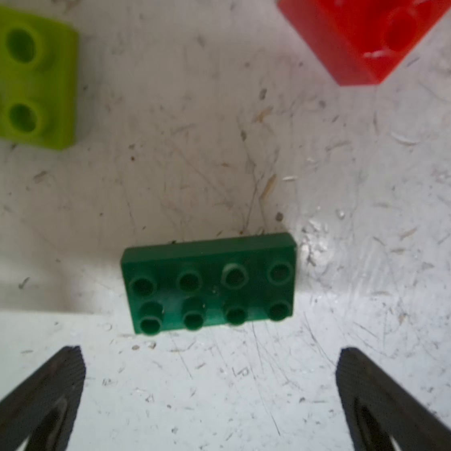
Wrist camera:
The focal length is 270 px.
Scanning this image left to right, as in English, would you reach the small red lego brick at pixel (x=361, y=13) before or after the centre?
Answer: After.
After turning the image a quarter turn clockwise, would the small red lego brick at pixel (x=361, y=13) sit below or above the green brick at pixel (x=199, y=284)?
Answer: Below.
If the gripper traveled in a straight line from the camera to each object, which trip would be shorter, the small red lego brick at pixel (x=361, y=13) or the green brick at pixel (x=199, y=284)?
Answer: The small red lego brick.
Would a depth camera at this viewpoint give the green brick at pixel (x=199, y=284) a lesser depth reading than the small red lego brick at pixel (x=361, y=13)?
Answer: No.
